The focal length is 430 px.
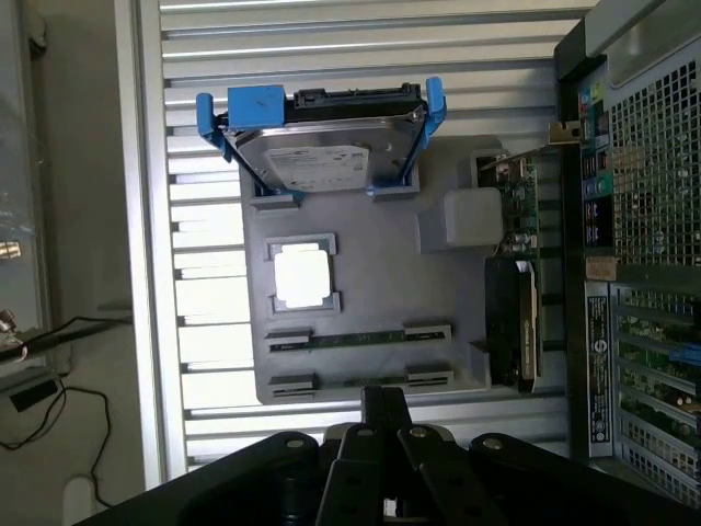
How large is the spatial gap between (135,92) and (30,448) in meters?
1.33

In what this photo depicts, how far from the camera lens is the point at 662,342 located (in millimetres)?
284

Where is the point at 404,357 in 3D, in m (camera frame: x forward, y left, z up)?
(0.353, -0.045, -0.073)

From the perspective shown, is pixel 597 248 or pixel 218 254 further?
pixel 218 254

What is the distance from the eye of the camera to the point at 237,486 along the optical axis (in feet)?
0.28

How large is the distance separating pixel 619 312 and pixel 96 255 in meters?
1.27

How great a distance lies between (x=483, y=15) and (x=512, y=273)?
0.23 meters

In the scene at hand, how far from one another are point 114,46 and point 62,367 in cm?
92.0

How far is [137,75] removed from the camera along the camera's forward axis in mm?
364

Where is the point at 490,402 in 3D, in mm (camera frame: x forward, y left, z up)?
(362, -118, -113)

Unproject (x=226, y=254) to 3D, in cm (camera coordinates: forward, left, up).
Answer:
(36.2, 10.4, 1.1)

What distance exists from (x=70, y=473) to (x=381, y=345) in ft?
4.36

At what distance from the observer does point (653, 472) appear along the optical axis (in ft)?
0.99

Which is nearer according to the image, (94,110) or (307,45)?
(307,45)

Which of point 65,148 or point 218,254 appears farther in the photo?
point 65,148

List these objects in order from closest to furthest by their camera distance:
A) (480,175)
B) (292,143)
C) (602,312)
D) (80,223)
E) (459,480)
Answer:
(459,480) → (292,143) → (480,175) → (602,312) → (80,223)

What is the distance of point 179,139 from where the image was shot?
0.36 m

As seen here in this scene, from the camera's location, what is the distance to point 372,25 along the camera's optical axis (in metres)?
0.36

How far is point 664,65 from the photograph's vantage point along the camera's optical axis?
0.25 meters

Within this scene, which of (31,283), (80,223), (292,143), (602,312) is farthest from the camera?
(80,223)

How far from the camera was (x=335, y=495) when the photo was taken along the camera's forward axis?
0.08 metres

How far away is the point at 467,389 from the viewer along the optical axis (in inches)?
14.07

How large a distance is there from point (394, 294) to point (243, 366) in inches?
5.57
